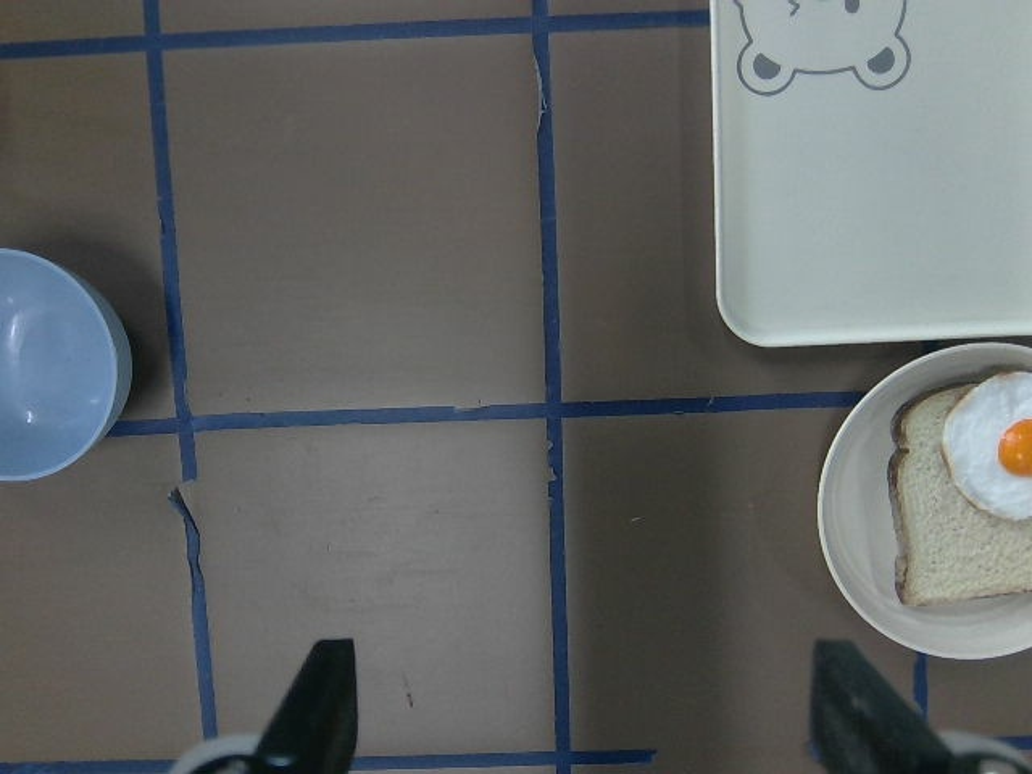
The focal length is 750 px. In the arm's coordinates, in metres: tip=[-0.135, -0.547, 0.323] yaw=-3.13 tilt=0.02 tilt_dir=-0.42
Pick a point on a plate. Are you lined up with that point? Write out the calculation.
Plate: pixel (855, 511)
Where the gripper would land: (549, 429)
Offset right in the picture ≈ 0.196 m
Offset up in the picture ≈ -0.055 m
Picture right, in the arm's axes = (cos(yaw), sin(yaw)) = (cos(-3.13), sin(-3.13)) = (-1.000, -0.012)
Picture up, in the arm's axes = (-sin(yaw), cos(yaw)) = (0.012, -1.000)
Move = offset right * picture right + offset up * picture up = 0.196 * (-1.000, -0.012) + (-0.055) * (0.012, -1.000) = (-0.197, 0.053) m
New position = tip + move = (-0.135, -0.547) + (-0.197, 0.053) = (-0.332, -0.494) m
Length of the move = sqrt((-0.197)^2 + 0.053^2) = 0.204 m
Lined up (within 0.02 m)? 0.204 >= 0.02, so no
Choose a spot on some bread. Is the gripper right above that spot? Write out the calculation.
Bread: pixel (961, 552)
Where the gripper would land: (549, 429)
Offset right in the picture ≈ 0.259 m
Offset up in the picture ≈ -0.078 m
Picture right, in the arm's axes = (cos(yaw), sin(yaw)) = (cos(-3.13), sin(-3.13)) = (-1.000, -0.012)
Picture up, in the arm's axes = (-sin(yaw), cos(yaw)) = (0.012, -1.000)
Move = offset right * picture right + offset up * picture up = 0.259 * (-1.000, -0.012) + (-0.078) * (0.012, -1.000) = (-0.260, 0.075) m
New position = tip + move = (-0.135, -0.547) + (-0.260, 0.075) = (-0.395, -0.472) m
Length of the move = sqrt((-0.260)^2 + 0.075^2) = 0.271 m
Lined up (within 0.02 m)? 0.271 >= 0.02, so no
